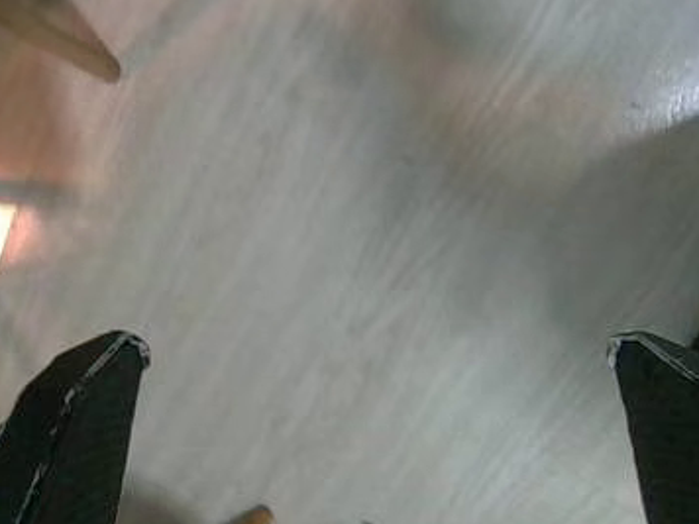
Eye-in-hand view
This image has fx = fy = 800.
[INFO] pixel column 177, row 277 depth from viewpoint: 774 mm
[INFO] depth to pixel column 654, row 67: 609 mm
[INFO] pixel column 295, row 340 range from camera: 751 mm
